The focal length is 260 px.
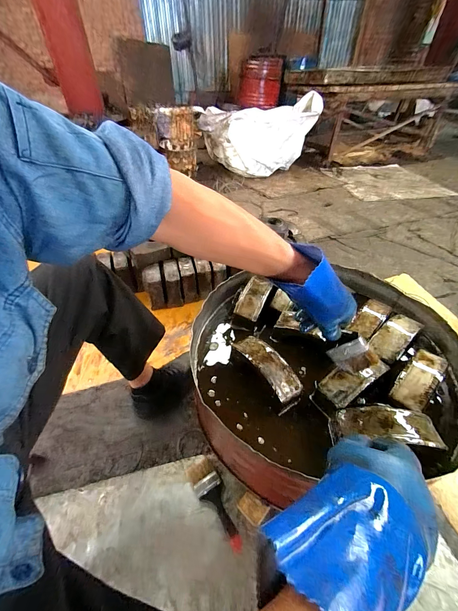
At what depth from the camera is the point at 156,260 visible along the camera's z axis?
1.223 meters

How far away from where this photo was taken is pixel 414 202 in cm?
234.4

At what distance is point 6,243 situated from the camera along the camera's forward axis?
0.711ft

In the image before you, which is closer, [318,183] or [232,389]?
[232,389]

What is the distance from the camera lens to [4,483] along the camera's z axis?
212 millimetres

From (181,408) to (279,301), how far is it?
469 millimetres

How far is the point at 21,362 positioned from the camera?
9.80 inches

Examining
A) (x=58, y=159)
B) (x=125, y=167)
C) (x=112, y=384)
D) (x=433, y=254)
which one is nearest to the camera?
(x=58, y=159)

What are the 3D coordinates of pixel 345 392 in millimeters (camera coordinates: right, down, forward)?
(214, 160, 485)

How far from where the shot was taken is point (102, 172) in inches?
9.83

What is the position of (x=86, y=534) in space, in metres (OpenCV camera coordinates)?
(-0.339, 0.544, 0.621)

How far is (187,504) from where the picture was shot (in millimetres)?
657

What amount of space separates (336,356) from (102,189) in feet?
1.493

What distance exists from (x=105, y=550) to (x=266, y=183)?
2.750 meters

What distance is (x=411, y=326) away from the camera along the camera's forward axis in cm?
60.8

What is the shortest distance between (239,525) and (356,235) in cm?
182.8

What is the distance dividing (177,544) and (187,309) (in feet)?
2.750

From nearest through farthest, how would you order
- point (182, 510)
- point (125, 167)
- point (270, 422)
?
point (125, 167)
point (270, 422)
point (182, 510)

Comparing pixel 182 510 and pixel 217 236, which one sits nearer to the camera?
pixel 217 236

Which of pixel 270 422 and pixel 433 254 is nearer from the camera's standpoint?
pixel 270 422

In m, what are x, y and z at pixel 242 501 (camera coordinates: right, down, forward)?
(0.026, 0.387, 0.518)

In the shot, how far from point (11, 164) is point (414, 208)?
2767 mm

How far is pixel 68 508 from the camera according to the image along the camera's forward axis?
2.156ft
